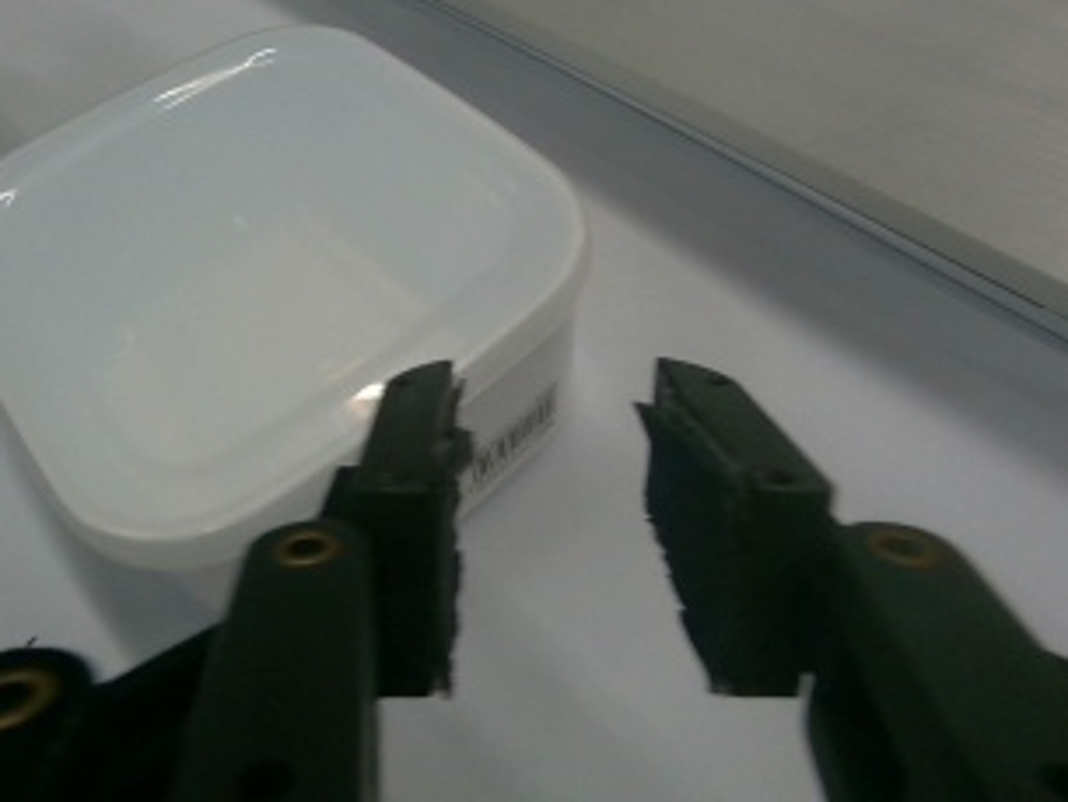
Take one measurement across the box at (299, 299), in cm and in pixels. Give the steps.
True size ~ 11.1 cm
Edge pixels: (23, 438), (555, 172)
Apparent size = sqrt((555 - 23)**2 + (438 - 172)**2) = 595 px
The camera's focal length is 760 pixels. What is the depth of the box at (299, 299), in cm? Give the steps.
Distance = focal length * true size / apparent size = 760 * 11.1 / 595 = 14.2 cm
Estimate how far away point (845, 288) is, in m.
0.21
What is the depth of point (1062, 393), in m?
0.19
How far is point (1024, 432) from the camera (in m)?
0.18
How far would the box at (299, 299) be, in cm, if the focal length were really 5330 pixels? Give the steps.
Distance = focal length * true size / apparent size = 5330 * 11.1 / 595 = 99.4 cm
